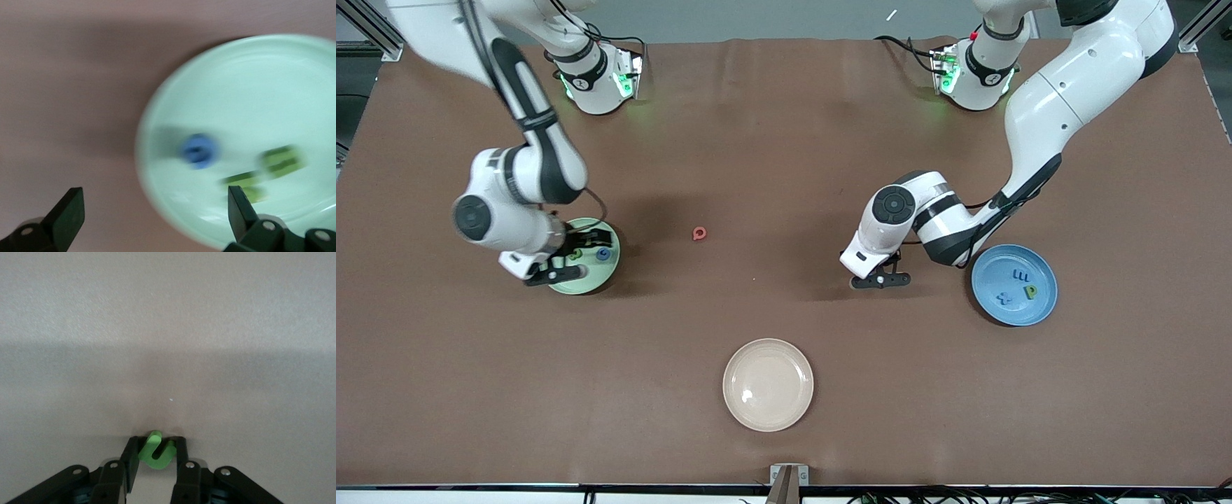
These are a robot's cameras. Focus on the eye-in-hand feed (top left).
If I want the fingers aimed exactly at the blue letter at <199, 150>, how do I shift them without going forward, in m?
Answer: right 0.036m, up 0.010m
If the end effector travels 0.1m straight along where it's pointed, does it stop short of the blue letter at <199, 150>?
Answer: no
